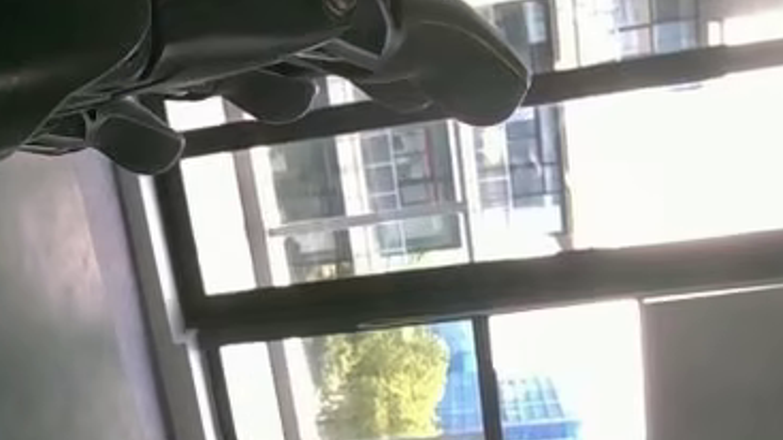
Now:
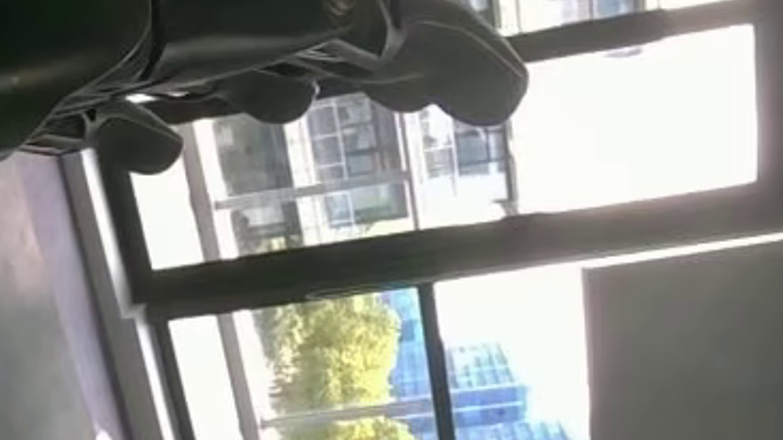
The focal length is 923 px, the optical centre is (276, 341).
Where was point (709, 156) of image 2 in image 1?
[776, 198]
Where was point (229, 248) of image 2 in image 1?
[281, 275]
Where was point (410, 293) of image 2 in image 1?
[463, 325]
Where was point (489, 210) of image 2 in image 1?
[544, 243]
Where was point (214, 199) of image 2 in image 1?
[268, 226]
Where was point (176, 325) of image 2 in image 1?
[226, 351]
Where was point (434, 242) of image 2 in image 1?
[488, 275]
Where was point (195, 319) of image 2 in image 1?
[245, 345]
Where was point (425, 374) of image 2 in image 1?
[476, 407]
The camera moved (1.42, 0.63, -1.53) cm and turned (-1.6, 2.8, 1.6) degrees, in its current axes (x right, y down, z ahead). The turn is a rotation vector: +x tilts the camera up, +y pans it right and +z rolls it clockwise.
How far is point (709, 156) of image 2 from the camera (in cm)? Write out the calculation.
In image 1: (776, 198)
Lens distortion: small
Without the rotation = (776, 198) rotated by (1.6, -2.8, -1.6) degrees = (717, 162)
Disparity in x = 717 - 709 = 8 px, too small to triangulate
Depth by eye ~ 286.2 cm
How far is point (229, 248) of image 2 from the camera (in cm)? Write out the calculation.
In image 1: (281, 275)
Lens distortion: small
Without the rotation = (281, 275) rotated by (1.6, -2.8, -1.6) degrees = (234, 249)
Disparity in x = 234 - 229 = 5 px, too small to triangulate
Depth by eye ~ 320.8 cm
